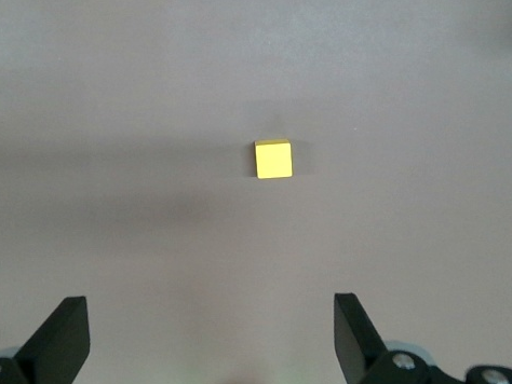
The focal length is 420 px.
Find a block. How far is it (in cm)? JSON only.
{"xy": [271, 161], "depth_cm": 59.8}
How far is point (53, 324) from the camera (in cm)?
12.7
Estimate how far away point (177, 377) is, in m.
0.718
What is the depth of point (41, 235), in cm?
67.8
